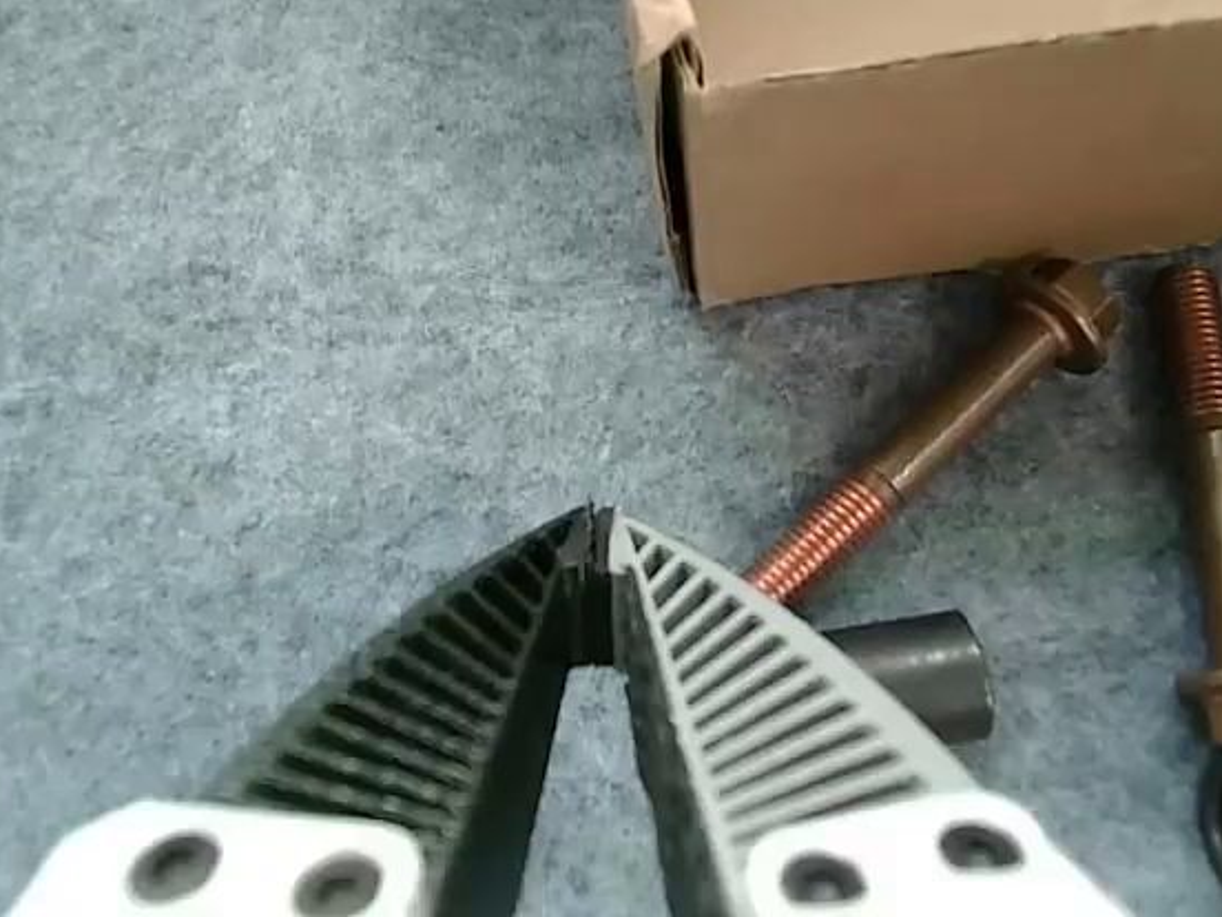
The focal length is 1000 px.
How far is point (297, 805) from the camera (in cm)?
8.0
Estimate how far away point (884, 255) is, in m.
0.151
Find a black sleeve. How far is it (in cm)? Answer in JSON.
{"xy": [919, 672], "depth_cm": 13.0}
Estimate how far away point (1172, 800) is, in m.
0.134
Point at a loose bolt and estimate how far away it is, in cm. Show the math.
Position in the image: (948, 426)
Opposite edges: (845, 558), (1094, 273)
Size in the image = √((1094 − 845)² + (558 − 273)²) = 378 px
Physical size ≈ 5.6 cm
Distance from the camera = focal length × physical size / size in the image = 1000 × 5.6 / 378 = 14.8 cm
